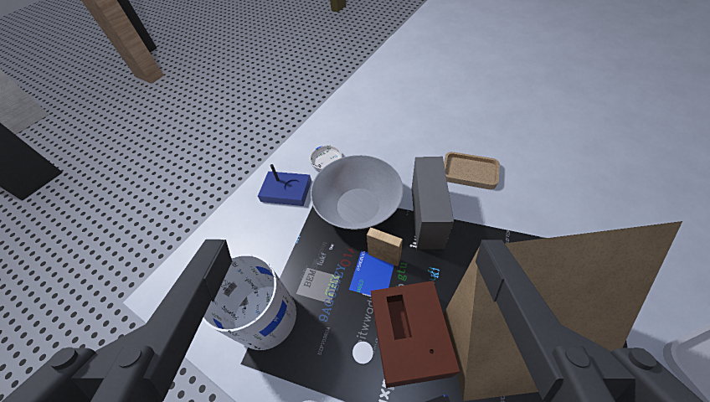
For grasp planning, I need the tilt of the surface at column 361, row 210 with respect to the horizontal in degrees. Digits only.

0

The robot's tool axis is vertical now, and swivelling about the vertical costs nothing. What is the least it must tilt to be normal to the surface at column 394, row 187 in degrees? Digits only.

56

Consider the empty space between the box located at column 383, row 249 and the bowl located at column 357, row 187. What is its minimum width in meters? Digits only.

0.009

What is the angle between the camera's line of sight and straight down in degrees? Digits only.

36

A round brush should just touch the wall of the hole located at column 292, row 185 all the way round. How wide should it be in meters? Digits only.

0.027

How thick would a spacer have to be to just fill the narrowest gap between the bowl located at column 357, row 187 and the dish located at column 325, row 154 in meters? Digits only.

0.033

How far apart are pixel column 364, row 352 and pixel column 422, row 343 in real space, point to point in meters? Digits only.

0.076

